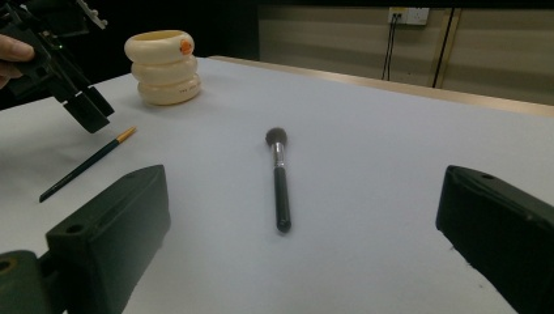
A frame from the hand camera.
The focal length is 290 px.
Q1. For this image, is the camera closer to pixel <244, 191> or not, when compared with pixel <183, 141>? Yes or no?
A1. yes

Q2. depth from camera for pixel <352, 130>
(Unit: cm)
A2. around 35.4 cm

Q3. How far away does the larger make-up brush sit from the point where this was shot, in cm?
A3. around 26.3 cm

